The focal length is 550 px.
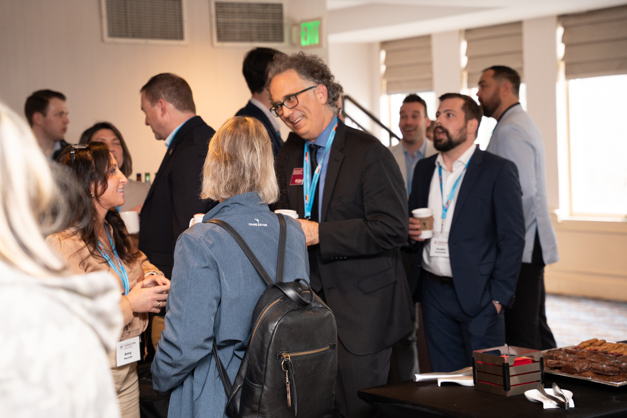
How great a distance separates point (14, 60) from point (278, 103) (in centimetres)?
323

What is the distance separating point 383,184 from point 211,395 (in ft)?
3.52

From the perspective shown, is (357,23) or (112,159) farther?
(357,23)

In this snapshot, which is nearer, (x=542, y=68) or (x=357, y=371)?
(x=357, y=371)

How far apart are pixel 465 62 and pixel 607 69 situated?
6.38ft

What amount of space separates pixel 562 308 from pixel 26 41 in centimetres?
593

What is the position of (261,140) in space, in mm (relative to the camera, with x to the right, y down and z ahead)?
(-158, -208, 1678)

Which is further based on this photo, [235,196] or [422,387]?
[422,387]

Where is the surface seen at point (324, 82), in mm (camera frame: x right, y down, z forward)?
(47, -543, 2373)

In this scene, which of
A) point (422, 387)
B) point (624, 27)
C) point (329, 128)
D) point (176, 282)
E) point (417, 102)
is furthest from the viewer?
point (624, 27)

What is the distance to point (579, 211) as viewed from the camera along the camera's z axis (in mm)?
7012

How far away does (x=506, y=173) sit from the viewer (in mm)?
2762

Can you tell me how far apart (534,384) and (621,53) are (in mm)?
5810

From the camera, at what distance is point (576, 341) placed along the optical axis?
192 inches

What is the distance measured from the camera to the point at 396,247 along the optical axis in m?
2.34

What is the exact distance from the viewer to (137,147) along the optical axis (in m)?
4.96

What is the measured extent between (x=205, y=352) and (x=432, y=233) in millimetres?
1511

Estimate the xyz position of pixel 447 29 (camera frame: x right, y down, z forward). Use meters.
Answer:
(1.88, -2.52, 7.74)

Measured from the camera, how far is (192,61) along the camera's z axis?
5.09m

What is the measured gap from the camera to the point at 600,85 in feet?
22.2

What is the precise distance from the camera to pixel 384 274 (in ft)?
7.54

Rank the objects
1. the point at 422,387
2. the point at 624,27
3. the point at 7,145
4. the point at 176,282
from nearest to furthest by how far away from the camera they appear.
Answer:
the point at 7,145, the point at 176,282, the point at 422,387, the point at 624,27

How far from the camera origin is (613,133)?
675 centimetres
